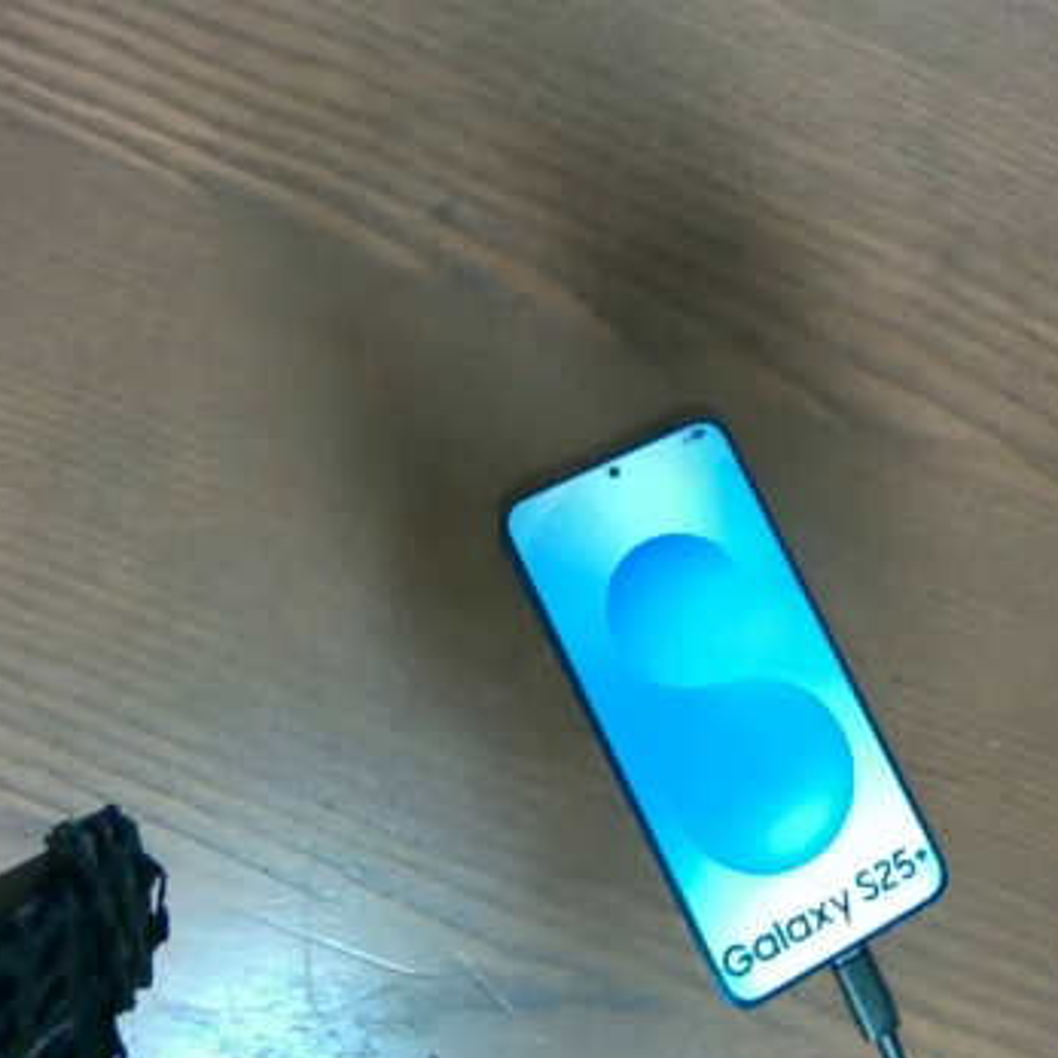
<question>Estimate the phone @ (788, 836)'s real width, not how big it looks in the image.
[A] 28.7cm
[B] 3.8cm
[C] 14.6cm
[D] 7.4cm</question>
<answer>D</answer>
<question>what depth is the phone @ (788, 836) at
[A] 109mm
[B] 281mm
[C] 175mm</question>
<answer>B</answer>
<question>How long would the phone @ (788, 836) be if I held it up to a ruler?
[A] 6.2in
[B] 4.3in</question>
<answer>A</answer>
